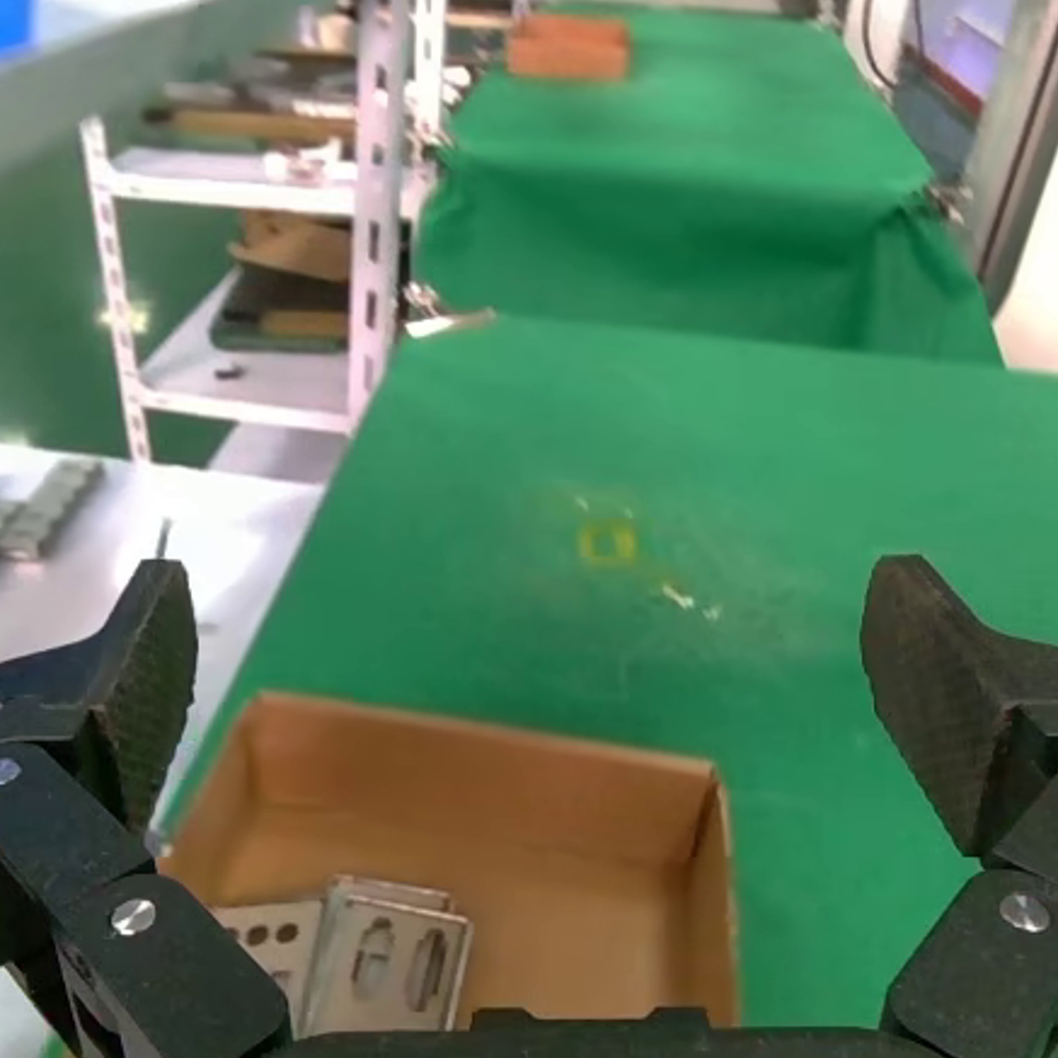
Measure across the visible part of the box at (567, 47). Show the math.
True size: about 17.8 cm
Opposite edges: (509, 45), (628, 50)
Size in the image = sqrt((628 - 509)^2 + (50 - 45)^2) = 119 px
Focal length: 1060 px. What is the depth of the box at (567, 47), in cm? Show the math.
Distance from the camera = focal length * true size / size in the image = 1060 * 17.8 / 119 = 158.6 cm
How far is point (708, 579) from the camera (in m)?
0.57
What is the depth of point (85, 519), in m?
0.77
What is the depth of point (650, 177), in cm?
122.8
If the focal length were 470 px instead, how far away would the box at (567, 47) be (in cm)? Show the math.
Distance from the camera = focal length * true size / size in the image = 470 * 17.8 / 119 = 70.3 cm
